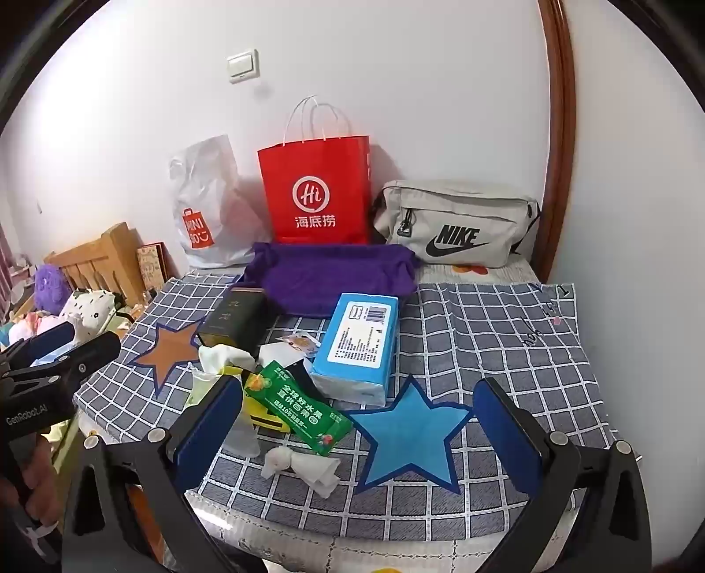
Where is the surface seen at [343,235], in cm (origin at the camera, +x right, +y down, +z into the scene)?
(-3.5, -14.8, 60.7)

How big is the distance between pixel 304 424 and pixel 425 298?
312 millimetres

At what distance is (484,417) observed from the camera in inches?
3.62

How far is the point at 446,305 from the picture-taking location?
1.527 ft

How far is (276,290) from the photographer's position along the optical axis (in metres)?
0.537

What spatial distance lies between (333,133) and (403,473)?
2.255 ft

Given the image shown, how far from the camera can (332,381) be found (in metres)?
0.310

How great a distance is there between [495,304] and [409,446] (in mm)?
321

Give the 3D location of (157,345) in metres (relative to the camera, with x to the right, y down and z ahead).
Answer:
(-0.398, 0.090, 0.423)

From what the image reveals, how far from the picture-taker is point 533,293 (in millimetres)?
477

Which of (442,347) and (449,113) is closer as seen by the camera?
(442,347)

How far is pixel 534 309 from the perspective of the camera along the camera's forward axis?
1.464ft

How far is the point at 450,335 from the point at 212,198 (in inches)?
21.61

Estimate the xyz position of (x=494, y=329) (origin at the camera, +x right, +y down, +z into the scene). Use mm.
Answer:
(229, 50, 414)

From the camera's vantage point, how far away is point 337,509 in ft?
0.719

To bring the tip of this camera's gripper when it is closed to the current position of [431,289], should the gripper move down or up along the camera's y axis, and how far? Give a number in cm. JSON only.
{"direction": "up", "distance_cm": 5.7}

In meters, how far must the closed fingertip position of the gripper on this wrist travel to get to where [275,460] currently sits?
0.214

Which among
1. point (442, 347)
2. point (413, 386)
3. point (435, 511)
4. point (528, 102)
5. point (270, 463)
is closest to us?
point (435, 511)

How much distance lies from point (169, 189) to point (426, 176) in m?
0.634

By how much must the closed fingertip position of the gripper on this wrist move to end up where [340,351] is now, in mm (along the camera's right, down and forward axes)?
(-23, 28, 201)

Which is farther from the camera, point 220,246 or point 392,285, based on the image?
point 220,246

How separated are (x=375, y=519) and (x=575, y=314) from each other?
1.792 ft

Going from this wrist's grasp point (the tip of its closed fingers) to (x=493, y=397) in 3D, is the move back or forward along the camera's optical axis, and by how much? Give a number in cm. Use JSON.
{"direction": "back", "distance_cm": 4.2}

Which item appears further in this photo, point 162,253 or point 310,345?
point 162,253

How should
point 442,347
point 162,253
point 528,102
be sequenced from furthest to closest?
point 162,253 → point 528,102 → point 442,347

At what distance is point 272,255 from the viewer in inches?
24.48

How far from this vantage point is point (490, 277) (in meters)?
0.542
